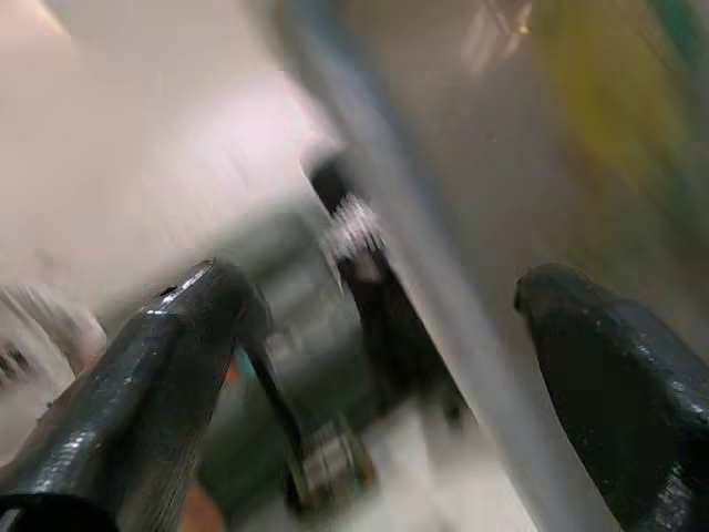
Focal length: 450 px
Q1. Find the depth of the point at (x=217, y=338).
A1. Somewhere near 8.5 cm.

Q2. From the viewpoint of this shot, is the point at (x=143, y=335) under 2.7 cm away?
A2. No

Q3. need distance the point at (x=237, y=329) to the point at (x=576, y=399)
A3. I get 6.7 cm.

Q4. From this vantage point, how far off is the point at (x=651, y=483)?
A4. Its depth is about 6.3 cm.

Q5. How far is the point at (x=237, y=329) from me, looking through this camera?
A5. Approximately 9.6 cm.

